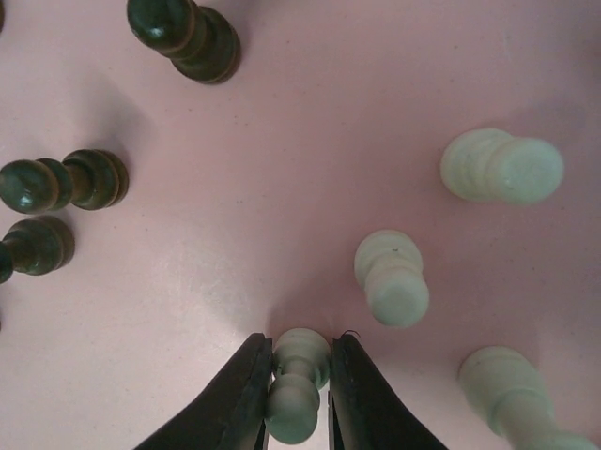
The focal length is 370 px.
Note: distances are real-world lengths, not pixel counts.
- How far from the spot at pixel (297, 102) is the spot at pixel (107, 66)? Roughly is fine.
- 5 centimetres
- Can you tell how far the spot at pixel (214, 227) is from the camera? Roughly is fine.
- 10 centimetres
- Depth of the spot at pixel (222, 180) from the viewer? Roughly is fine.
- 9 centimetres
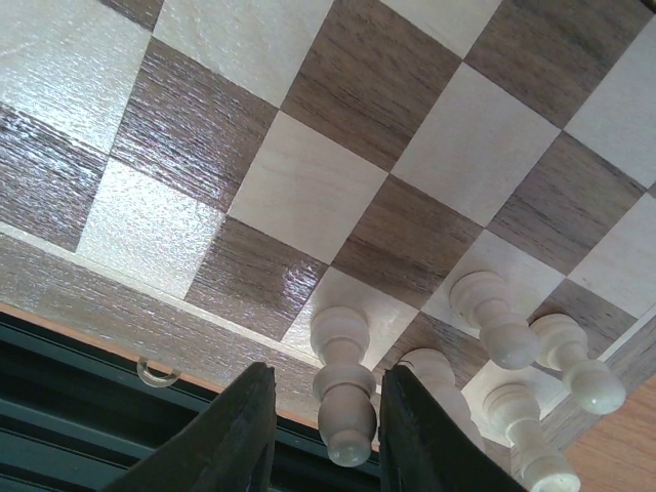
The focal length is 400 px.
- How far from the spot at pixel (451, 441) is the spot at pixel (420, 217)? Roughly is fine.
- 6 centimetres
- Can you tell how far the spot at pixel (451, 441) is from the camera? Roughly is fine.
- 6 centimetres
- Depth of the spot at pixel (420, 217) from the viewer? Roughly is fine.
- 10 centimetres
